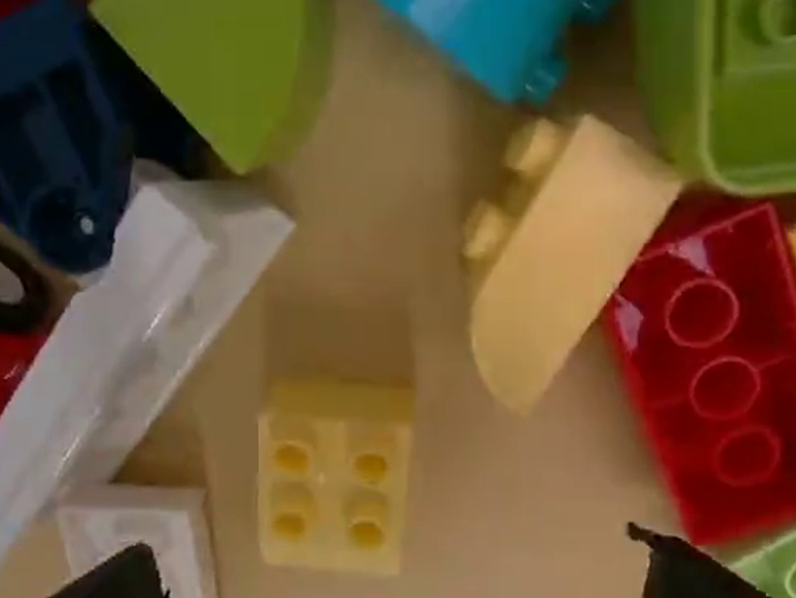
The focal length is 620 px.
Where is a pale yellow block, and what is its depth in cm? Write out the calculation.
Location: (550, 250)
Edges: (473, 347), (618, 133)
Apparent size = √((618 − 473)² + (347 − 133)²) = 258 px
True size ≈ 4.1 cm
Depth = focal length × true size ÷ apparent size = 620 × 4.1 ÷ 258 = 9.9 cm
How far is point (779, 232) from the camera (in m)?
0.10
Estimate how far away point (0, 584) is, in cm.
17.0
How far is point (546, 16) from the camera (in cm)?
9.7
